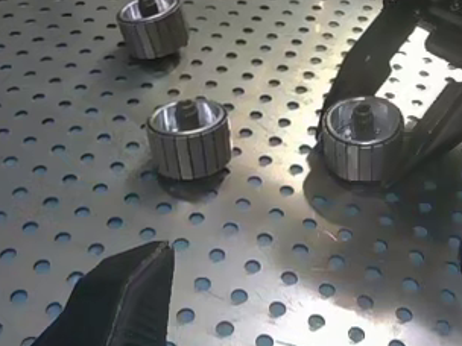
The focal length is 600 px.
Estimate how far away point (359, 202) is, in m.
0.254
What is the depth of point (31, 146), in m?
0.268
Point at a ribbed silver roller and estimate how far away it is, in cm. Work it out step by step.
Location: (360, 128)
Edge pixels: (363, 97), (363, 181)
Apparent size = 181 − 97 = 84 px
Physical size ≈ 3.8 cm
Depth = focal length × physical size ÷ apparent size = 600 × 3.8 ÷ 84 = 27.1 cm
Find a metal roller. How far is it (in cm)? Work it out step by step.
Location: (154, 29)
Edge pixels: (122, 32), (182, 17)
Apparent size = √((182 − 122)² + (32 − 17)²) = 62 px
Physical size ≈ 3.2 cm
Depth = focal length × physical size ÷ apparent size = 600 × 3.2 ÷ 62 = 31.0 cm
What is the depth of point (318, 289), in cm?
22.2
